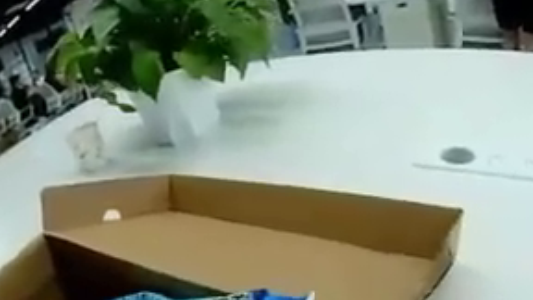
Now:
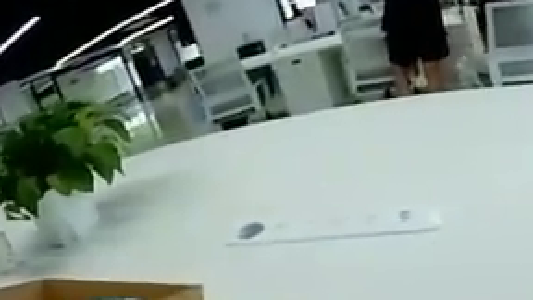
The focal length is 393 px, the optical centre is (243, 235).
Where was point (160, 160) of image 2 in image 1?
[283, 69]
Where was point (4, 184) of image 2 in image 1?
[110, 61]
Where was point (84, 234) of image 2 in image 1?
[202, 133]
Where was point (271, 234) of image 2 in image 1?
[484, 164]
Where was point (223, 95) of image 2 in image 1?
[320, 27]
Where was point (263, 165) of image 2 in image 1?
[431, 88]
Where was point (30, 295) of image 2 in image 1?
[147, 193]
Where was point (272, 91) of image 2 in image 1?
[367, 34]
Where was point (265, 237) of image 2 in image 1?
[478, 166]
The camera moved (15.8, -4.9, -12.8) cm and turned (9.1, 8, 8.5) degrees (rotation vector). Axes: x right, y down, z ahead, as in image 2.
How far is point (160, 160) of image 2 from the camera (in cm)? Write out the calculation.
Same point in image 1: (283, 69)
Lens distortion: too large to triangulate
Depth ≈ 114.2 cm
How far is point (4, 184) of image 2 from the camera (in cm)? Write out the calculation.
Same point in image 1: (110, 61)
Lens distortion: too large to triangulate
Depth ≈ 66.4 cm
